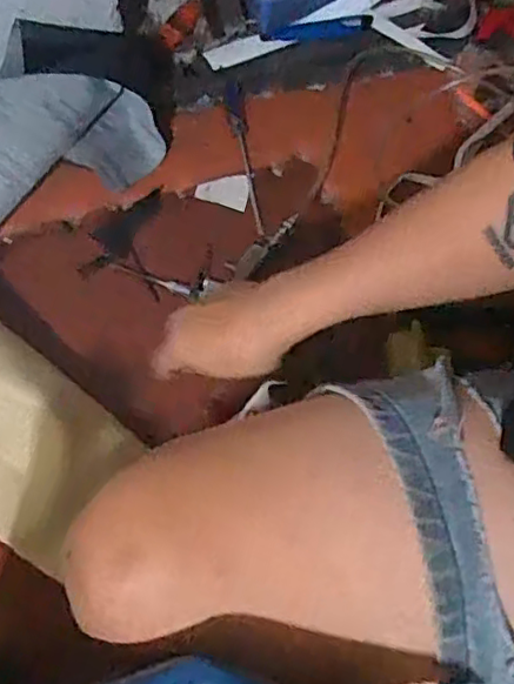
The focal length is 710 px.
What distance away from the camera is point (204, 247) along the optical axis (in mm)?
829

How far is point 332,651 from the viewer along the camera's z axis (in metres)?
0.403

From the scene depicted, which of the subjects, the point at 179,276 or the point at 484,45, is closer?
the point at 179,276

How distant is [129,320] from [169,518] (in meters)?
0.420

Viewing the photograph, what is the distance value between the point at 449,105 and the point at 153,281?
452mm

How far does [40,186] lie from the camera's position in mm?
820

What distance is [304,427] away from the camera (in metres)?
0.432

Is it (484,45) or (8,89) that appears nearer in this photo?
(8,89)

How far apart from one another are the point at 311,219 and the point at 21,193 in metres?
0.343

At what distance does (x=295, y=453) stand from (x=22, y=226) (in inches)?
20.92

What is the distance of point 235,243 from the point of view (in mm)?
836

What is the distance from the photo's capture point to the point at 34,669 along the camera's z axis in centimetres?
70.7

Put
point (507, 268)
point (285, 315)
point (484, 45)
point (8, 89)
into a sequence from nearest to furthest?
point (507, 268) < point (285, 315) < point (8, 89) < point (484, 45)

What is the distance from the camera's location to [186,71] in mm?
883

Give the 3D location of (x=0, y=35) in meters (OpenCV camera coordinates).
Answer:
(-0.299, -0.355, 0.775)

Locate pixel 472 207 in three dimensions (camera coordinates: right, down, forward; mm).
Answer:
(135, -86, 442)

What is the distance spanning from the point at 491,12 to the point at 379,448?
0.715 meters

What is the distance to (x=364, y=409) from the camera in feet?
1.453

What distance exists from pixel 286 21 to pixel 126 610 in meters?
0.782

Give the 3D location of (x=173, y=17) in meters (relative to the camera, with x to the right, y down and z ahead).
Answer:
(-0.113, -0.438, 0.902)

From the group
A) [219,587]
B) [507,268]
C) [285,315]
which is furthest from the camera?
[285,315]

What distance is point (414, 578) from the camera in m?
0.407

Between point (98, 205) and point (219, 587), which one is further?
point (98, 205)
